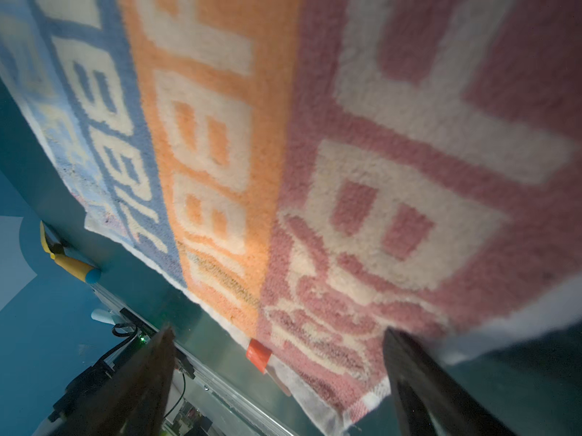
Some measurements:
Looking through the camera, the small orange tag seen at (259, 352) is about 16.7 centimeters away.
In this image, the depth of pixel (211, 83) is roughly 6.7 centimeters.
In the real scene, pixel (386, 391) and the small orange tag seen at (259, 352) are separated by 8.1 centimeters, point to point.
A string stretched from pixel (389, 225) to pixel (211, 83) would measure 6.2 centimeters.
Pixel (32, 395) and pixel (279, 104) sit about 93.1 centimeters from each other.
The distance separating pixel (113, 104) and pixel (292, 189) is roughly 8.6 centimeters.
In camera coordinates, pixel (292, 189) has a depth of 7.8 centimeters.
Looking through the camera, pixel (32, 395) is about 58.1 centimeters away.
